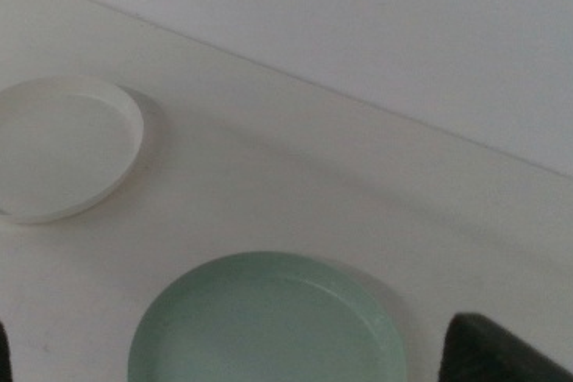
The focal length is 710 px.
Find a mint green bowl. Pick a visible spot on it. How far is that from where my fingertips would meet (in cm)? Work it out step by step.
Where the fingertips would meet: pixel (227, 367), depth ~ 11.9 cm
Mint green bowl: pixel (269, 359), depth ~ 49.7 cm
Forward = object depth - fingertip depth = 49.7 - 11.9 = 37.8 cm
Right of the fingertips ~ 5.1 cm
Down from the fingertips ~ 9.5 cm
Total distance = sqrt(forward**2 + right**2 + down**2) = sqrt(37.8**2 + 5.1**2 + 9.5**2) = 39.3 cm
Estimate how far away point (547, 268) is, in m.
0.53
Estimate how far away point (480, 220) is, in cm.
56.5
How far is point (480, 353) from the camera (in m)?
0.10
